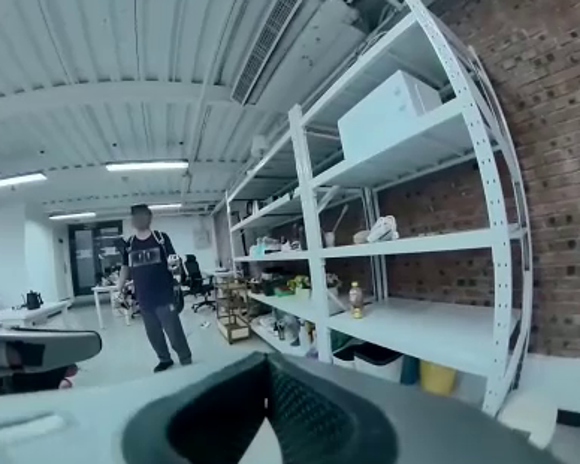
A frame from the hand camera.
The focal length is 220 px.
pixel column 464, row 279 depth value ... 3.8 ft
viewer distance to pixel column 196, row 267 ... 14.6 ft
Distance (the shelving seen at column 387, row 234, pixel column 361, row 241) ... 0.5 ft
nearer to lens (pixel column 187, row 75 / the shelving seen at column 387, row 234) ... The shelving seen at column 387, row 234
